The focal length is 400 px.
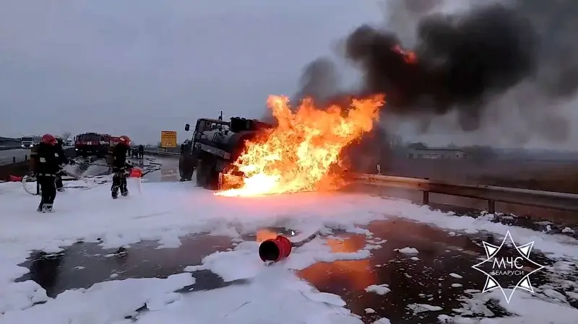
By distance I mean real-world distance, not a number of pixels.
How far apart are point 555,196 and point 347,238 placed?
4.22 metres

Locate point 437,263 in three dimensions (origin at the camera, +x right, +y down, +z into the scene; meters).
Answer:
(2.04, 1.39, 5.55)

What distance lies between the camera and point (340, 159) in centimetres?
1286

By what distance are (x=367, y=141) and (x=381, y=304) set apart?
1000 centimetres

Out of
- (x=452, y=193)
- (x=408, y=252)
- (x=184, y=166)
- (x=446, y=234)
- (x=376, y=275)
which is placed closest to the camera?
(x=376, y=275)

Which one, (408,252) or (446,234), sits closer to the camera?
(408,252)

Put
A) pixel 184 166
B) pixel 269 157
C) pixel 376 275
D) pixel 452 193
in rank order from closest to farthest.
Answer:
pixel 376 275 < pixel 452 193 < pixel 269 157 < pixel 184 166

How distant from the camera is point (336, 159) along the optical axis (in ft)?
41.6

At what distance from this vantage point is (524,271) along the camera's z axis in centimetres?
520

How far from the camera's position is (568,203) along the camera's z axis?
295 inches

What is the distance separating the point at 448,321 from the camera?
3689mm

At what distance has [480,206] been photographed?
1371 centimetres

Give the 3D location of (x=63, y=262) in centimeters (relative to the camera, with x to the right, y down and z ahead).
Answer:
(-304, 135, 543)

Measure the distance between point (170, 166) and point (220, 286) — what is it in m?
25.0

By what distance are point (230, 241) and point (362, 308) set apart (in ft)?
10.5

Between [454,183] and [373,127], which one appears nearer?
[454,183]

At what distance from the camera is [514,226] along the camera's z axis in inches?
304

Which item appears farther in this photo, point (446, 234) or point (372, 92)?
point (372, 92)

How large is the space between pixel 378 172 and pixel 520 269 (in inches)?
390

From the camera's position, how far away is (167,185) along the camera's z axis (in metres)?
14.8

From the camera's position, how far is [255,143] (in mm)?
12359

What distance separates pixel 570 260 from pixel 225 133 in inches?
391

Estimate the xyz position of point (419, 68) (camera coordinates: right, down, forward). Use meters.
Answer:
(3.86, -2.76, 11.92)
